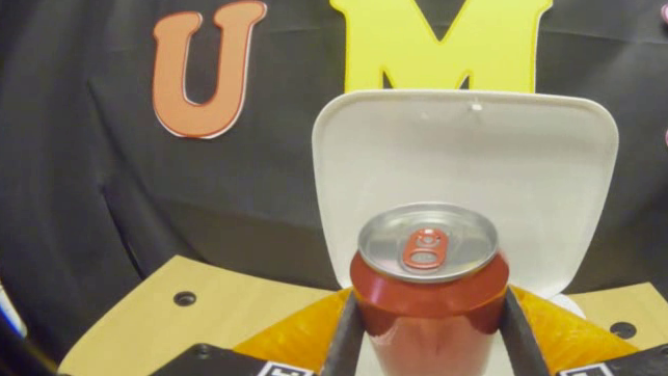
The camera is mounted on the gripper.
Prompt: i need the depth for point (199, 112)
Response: About 63.2 centimetres.

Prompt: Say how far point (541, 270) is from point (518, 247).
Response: roughly 3.5 centimetres

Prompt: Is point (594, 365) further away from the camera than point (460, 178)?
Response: no

